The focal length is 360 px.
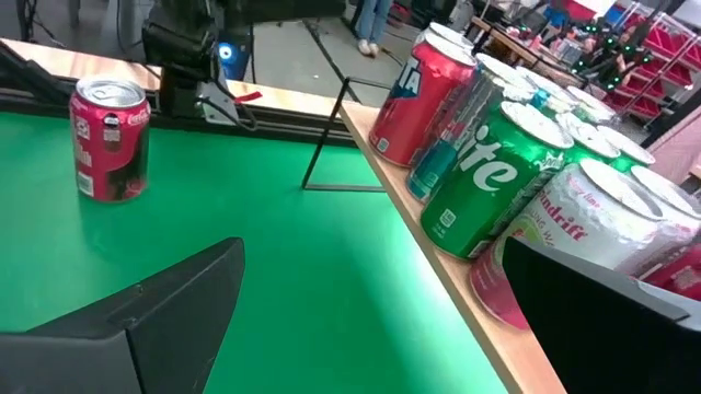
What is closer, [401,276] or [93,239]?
[93,239]

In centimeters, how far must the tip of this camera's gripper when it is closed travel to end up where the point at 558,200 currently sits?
16.4

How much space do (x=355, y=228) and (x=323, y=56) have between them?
10.200 feet

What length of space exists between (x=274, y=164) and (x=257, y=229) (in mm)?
137

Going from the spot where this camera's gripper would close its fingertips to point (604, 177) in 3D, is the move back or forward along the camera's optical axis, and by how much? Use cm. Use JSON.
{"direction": "forward", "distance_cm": 10.6}

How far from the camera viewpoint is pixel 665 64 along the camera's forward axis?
5.20 m

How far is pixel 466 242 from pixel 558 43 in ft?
12.14

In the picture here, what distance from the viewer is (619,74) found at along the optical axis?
3108 mm

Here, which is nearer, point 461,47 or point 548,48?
point 461,47

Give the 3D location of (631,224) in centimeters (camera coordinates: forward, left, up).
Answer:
(19.9, -16.0, -1.8)

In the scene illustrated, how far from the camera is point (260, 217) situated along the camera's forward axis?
0.45 metres

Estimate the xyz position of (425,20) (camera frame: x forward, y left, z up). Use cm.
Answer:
(508.6, -110.8, 250.0)

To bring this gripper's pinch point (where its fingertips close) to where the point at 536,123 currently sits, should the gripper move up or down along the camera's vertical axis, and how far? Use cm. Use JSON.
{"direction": "up", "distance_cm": 6.7}

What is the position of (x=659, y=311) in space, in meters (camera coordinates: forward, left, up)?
(0.062, -0.055, -0.021)

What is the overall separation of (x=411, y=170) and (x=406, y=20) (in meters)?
5.31

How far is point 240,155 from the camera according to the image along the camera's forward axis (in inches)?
20.70

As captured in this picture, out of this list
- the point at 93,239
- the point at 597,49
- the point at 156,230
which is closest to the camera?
the point at 93,239

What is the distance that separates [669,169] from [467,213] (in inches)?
187.46

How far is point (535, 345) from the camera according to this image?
0.860 feet

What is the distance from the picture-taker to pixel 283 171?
53.7 centimetres

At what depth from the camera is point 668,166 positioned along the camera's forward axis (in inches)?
146.16

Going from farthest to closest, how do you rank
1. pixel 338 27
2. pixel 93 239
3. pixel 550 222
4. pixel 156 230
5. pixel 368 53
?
pixel 338 27 > pixel 368 53 > pixel 156 230 > pixel 93 239 > pixel 550 222

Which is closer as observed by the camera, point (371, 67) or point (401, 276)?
point (401, 276)

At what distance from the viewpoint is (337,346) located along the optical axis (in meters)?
0.36

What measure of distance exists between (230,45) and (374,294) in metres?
1.70

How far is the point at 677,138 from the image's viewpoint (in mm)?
3693

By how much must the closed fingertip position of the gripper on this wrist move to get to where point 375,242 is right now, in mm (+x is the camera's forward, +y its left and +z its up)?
(391, -27, -50)
